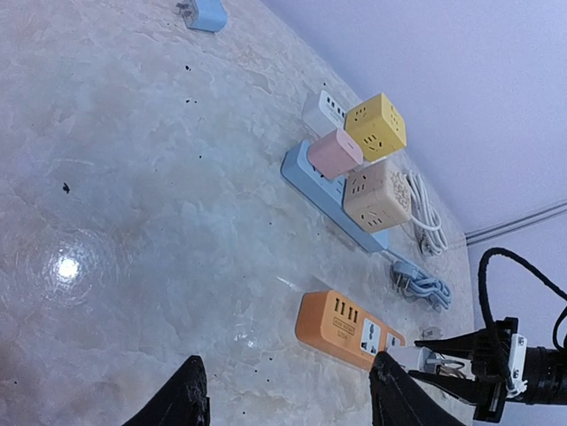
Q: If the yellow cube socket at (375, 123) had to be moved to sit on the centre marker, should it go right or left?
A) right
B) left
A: B) left
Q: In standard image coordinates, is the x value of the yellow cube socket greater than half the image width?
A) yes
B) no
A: A) yes
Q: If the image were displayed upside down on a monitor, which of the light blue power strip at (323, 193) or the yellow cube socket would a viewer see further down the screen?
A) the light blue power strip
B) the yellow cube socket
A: B) the yellow cube socket
